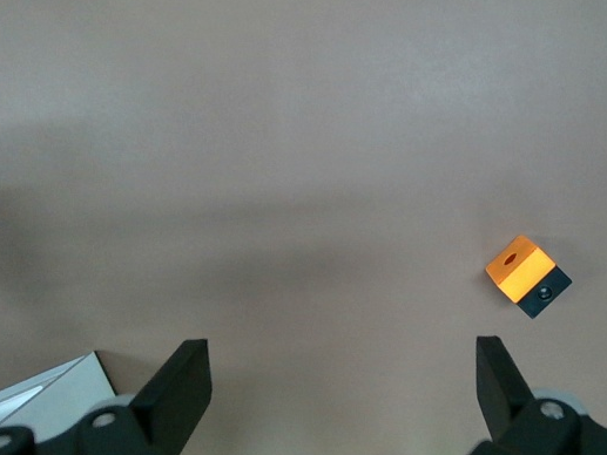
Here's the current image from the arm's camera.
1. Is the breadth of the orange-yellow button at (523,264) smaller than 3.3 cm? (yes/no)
No.
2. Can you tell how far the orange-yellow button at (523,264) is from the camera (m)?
0.566 m.
